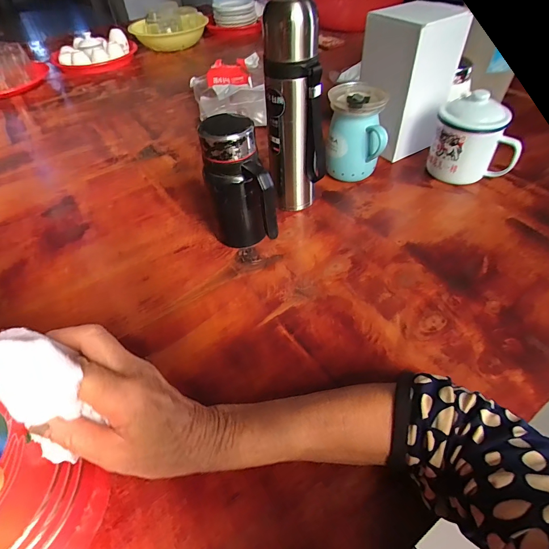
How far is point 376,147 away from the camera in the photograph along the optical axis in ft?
1.662

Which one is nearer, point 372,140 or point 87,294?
point 87,294

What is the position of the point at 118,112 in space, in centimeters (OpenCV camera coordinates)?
(-35.7, -37.1, 80.8)

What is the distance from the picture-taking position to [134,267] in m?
0.468

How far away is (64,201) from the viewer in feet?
1.890

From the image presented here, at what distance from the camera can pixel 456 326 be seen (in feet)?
1.257

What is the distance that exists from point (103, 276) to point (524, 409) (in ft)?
1.601

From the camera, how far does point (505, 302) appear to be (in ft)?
1.305

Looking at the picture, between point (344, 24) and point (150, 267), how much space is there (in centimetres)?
118.4

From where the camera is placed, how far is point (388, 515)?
269mm

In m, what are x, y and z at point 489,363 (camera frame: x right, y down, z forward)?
(0.217, 0.090, 0.355)

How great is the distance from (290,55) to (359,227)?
0.229 meters

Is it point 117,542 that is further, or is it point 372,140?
point 372,140

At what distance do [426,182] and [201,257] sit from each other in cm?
37.0

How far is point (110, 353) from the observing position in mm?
232

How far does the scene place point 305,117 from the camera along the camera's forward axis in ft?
1.430

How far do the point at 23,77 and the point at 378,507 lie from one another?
1245mm

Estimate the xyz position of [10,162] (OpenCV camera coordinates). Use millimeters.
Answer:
(-508, -216, 678)

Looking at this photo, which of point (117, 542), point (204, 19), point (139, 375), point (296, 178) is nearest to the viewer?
point (139, 375)

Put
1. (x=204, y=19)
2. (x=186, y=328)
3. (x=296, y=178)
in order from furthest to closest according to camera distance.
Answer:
1. (x=204, y=19)
2. (x=296, y=178)
3. (x=186, y=328)

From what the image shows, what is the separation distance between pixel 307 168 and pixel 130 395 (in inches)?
14.60

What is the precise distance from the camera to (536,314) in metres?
0.392

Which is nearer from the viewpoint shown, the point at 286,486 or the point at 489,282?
the point at 286,486
